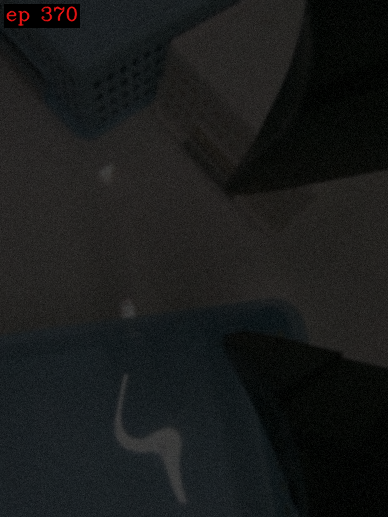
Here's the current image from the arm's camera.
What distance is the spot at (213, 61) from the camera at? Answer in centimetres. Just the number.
29.3
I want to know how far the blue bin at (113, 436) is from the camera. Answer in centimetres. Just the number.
26.0
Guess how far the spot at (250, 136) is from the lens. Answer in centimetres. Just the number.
28.8
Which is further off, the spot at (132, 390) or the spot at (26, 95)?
spot at (26, 95)
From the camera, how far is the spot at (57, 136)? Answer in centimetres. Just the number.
33.9
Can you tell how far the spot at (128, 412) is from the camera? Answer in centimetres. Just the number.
26.7
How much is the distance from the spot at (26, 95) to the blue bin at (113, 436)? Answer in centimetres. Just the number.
34.1
